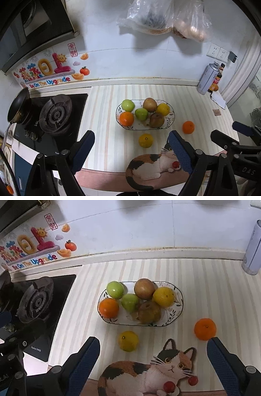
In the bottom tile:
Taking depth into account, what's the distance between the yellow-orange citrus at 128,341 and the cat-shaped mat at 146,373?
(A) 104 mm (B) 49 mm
A
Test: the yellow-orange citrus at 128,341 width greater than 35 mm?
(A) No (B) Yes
B
